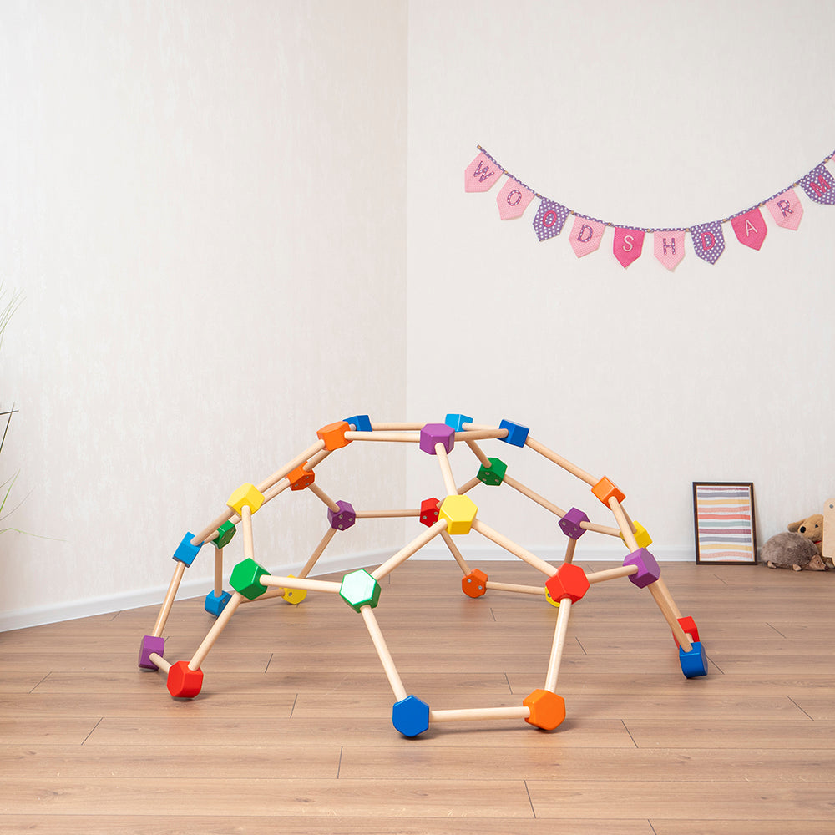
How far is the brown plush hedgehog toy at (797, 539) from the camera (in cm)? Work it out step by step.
Opposite edges: (761, 559), (826, 559)
Real size ≈ 23.4 cm
Size in pixels = 826 - 761 = 65 px
Focal length ≈ 780 px
Depth = focal length · real size / size in pixels = 780 · 23.4 / 65 = 280.8 cm
